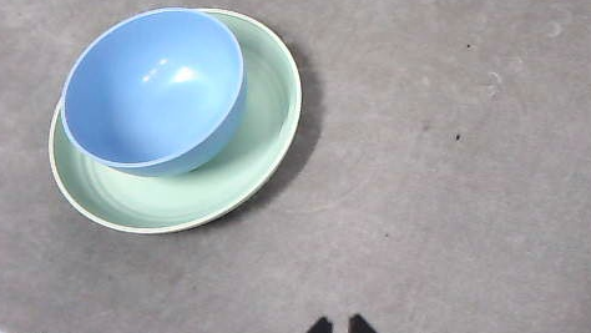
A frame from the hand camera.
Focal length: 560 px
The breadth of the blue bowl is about 13.6 centimeters.
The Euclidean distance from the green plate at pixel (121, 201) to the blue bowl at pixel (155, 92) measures 9.1 centimeters.
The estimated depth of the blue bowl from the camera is 45.1 centimeters.
